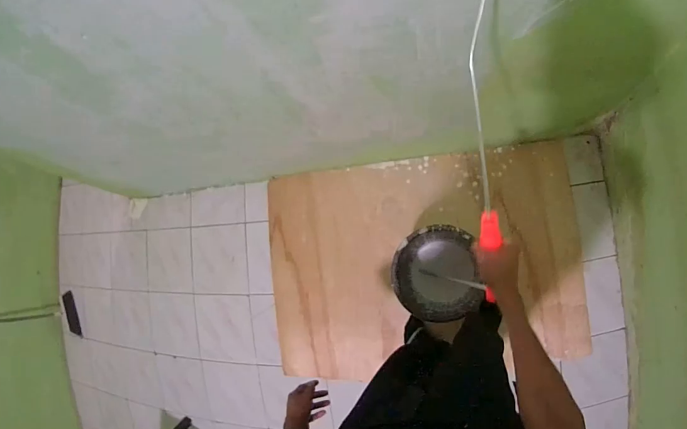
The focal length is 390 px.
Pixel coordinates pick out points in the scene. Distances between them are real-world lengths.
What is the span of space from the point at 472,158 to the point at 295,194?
73.3 centimetres

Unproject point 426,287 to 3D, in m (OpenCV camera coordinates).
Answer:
(0.282, 0.261, 1.328)

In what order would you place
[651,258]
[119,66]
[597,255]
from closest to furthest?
[119,66]
[651,258]
[597,255]

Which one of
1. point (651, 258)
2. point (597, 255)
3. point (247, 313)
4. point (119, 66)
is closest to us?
point (119, 66)

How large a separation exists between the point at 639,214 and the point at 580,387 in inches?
27.45

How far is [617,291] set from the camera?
1.18m

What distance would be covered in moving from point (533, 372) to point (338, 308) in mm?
1110

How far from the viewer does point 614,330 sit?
1151 mm

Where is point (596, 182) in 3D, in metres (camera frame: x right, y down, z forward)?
(0.967, -0.102, 1.265)

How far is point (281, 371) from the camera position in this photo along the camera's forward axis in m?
1.54

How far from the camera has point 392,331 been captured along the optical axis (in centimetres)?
143.5

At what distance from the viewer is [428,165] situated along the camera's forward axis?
1487 mm

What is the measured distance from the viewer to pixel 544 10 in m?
0.60

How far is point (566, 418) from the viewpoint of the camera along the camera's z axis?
38.3 centimetres

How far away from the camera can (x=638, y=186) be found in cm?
101.9

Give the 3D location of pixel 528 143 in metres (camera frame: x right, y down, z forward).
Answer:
(0.734, -0.276, 1.407)

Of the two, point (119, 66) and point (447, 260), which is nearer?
point (119, 66)

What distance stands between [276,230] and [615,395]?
152.8 centimetres

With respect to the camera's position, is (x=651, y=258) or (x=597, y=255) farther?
(x=597, y=255)

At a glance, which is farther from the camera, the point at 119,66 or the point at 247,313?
the point at 247,313

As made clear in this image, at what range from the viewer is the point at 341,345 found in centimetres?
149.4

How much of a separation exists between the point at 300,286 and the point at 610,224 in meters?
1.25

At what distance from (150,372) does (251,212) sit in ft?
3.45
